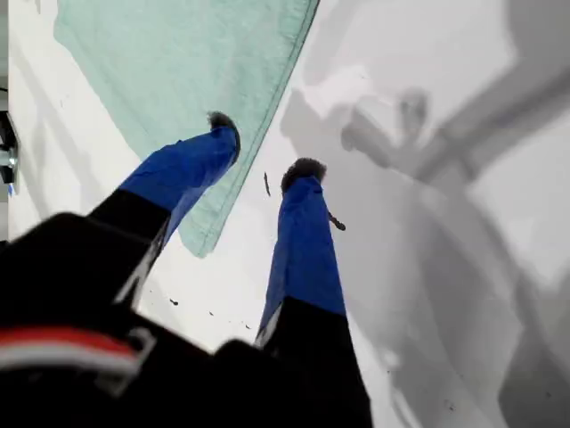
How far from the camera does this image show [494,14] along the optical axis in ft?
0.43

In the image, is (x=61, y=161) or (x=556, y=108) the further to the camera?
(x=61, y=161)

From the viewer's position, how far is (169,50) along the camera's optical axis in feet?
0.84

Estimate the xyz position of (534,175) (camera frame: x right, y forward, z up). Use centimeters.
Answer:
(7.7, 13.4, 1.2)

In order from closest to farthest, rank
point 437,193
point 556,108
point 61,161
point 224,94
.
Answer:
point 556,108, point 437,193, point 224,94, point 61,161

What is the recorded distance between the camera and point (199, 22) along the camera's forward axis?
0.23 metres

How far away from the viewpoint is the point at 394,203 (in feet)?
0.56

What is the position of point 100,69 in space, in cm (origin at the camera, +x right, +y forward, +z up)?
(-13.7, 33.2, 10.9)

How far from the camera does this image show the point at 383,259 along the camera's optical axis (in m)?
0.18

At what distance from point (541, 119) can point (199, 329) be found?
0.24 metres

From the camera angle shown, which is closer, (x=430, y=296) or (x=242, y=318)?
(x=430, y=296)

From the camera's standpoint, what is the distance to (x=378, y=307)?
7.29 inches

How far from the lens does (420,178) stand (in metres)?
0.16

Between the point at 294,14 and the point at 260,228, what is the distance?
104 millimetres

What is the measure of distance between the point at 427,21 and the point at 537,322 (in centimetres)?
10.5

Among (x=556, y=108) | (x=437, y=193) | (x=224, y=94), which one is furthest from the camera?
(x=224, y=94)

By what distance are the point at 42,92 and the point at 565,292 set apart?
0.47 m

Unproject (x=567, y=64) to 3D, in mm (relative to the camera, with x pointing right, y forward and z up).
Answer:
(79, 122, 41)

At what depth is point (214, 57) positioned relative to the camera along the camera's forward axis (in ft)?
0.75

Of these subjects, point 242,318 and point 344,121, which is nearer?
point 344,121

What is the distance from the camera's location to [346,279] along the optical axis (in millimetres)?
195

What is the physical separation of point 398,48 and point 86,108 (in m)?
0.29

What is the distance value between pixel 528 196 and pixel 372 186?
0.185 ft
